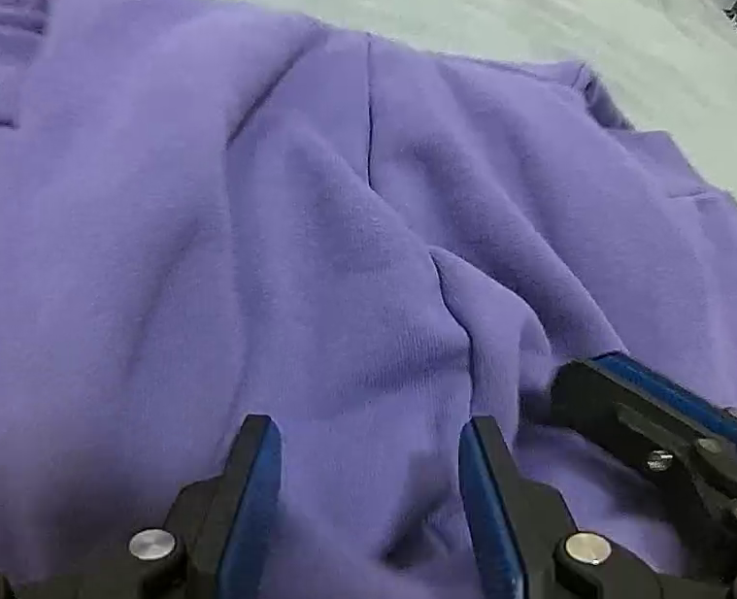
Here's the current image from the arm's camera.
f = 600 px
The real-world distance between the surface at (x=20, y=369) and the surface at (x=542, y=131) is approximately eighteen centimetres.
Along the viewing axis, the surface at (x=714, y=172) lies beyond the surface at (x=348, y=8) by eight centimetres.
The estimated depth of the surface at (x=613, y=386) from the camera is fourteen centimetres.
The camera is separated from the surface at (x=542, y=131) by twenty-one centimetres.
The surface at (x=20, y=369) is at a depth of eleven centimetres.
Looking at the surface at (x=489, y=553) and the surface at (x=27, y=233), the camera sits closer to the surface at (x=489, y=553).
The distance from the surface at (x=714, y=172) to the surface at (x=27, y=233) is forty-three centimetres.
